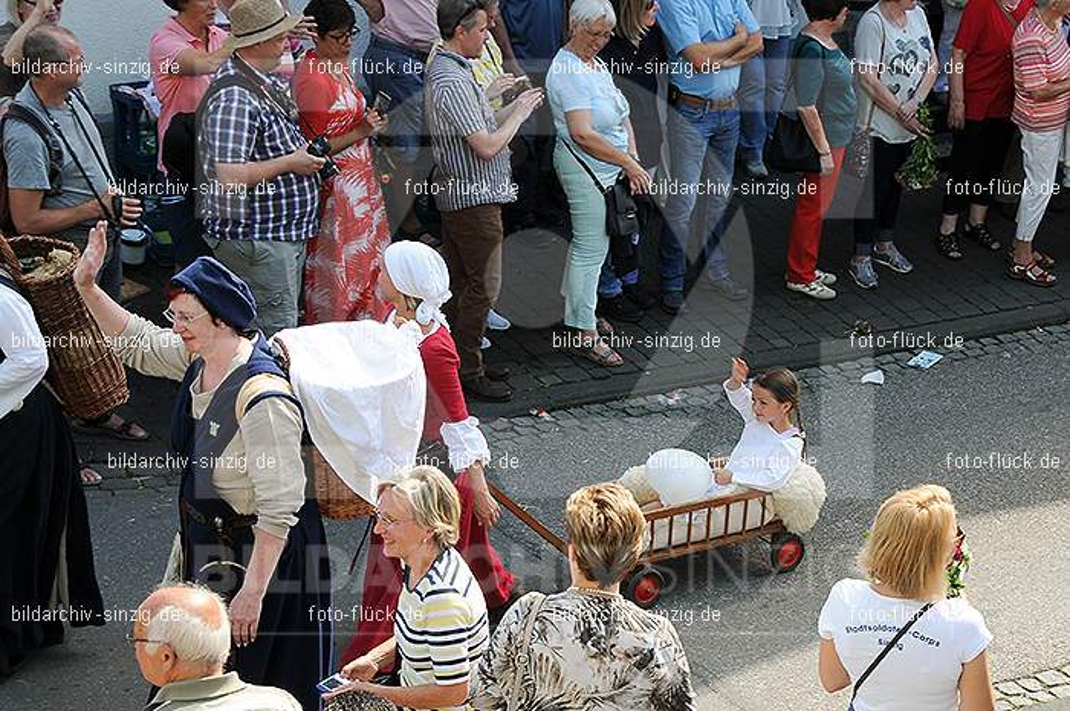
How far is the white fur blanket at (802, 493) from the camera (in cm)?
1540.6
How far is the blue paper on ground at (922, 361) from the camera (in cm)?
2037.5
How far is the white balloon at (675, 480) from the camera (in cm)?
1503.1
